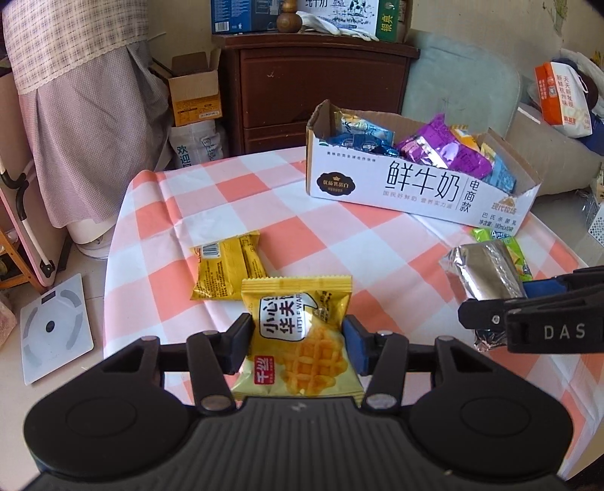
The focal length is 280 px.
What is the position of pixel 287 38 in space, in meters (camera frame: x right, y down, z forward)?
(-0.022, -0.430, 0.442)

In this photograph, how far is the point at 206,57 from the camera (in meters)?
0.724

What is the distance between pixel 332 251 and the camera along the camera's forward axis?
264 millimetres

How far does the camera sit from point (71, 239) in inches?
27.46

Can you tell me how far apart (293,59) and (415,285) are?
52.3cm

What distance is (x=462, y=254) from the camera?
17.1 centimetres

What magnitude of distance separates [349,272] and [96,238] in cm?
68.4

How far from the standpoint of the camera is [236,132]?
2.028ft

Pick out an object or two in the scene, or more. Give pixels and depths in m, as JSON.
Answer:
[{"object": "yellow waffle snack packet", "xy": [302, 340], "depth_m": 0.134}]

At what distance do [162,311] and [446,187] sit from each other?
30.4 cm

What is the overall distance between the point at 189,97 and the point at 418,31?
61.0cm

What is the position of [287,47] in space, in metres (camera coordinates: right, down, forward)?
(-0.022, -0.428, 0.468)

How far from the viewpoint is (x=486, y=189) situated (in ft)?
0.838

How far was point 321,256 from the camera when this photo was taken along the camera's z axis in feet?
0.851

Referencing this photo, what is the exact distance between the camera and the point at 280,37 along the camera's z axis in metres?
0.435

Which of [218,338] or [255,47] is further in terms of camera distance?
[255,47]

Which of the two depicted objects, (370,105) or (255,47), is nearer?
(255,47)

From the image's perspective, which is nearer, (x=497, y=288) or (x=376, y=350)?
(x=376, y=350)
